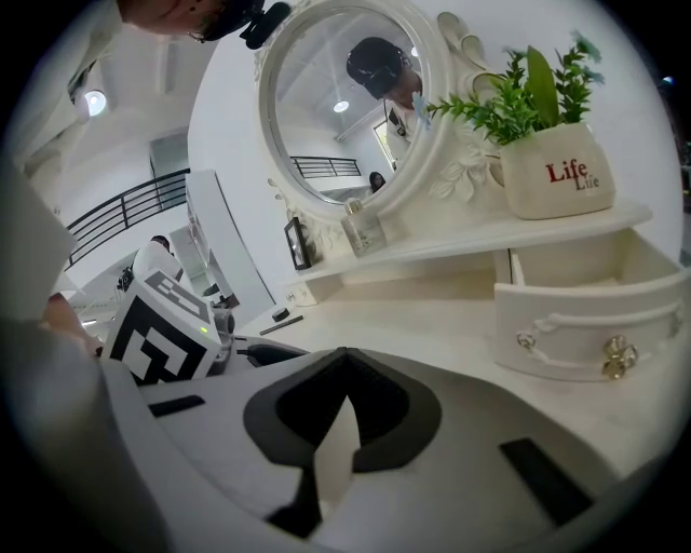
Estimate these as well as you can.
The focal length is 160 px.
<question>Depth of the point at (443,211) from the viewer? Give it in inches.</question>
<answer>~9.4 inches</answer>
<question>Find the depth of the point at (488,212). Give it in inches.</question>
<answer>~7.5 inches</answer>
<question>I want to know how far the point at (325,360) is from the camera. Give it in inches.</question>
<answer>~3.5 inches</answer>
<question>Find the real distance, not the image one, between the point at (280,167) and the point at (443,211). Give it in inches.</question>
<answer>~18.3 inches</answer>
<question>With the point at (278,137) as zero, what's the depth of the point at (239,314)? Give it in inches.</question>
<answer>~28.0 inches</answer>
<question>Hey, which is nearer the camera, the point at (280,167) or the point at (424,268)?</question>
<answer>the point at (424,268)</answer>
